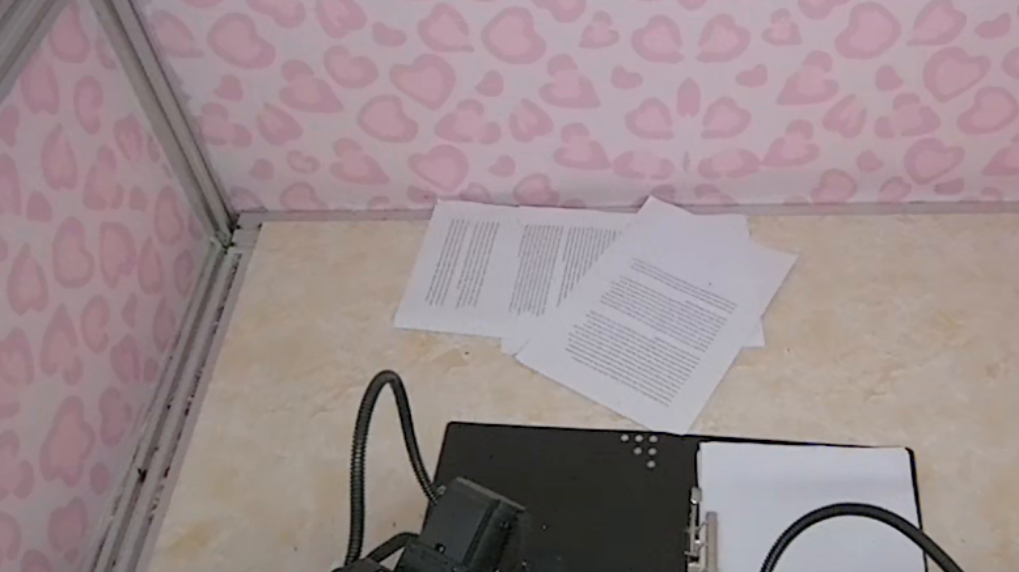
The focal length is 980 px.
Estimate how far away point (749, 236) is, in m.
1.206
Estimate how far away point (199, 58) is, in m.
1.092
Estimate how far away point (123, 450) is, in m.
1.068
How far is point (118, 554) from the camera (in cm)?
99.0
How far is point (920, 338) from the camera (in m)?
1.114
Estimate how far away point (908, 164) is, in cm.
122.4
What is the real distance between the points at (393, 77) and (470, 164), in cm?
14.6
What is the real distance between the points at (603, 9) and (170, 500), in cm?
68.0
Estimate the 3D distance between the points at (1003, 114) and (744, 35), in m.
0.334
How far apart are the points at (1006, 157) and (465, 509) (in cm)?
84.2
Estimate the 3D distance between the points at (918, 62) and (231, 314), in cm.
84.6
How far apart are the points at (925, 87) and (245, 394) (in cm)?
84.0
